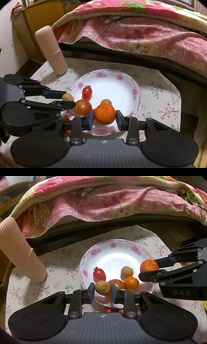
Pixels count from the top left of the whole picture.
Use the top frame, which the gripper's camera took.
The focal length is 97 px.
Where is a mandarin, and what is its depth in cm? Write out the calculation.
Position in the image: (104, 113)
Edges: (105, 103), (105, 125)
Span in the image = 125 − 103 = 22 px
Real span ≈ 3.1 cm
Distance = focal length × real span ÷ span in the image = 97 × 3.1 ÷ 22 = 13.7 cm
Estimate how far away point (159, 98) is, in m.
0.23
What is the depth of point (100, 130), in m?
0.18
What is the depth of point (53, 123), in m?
0.08
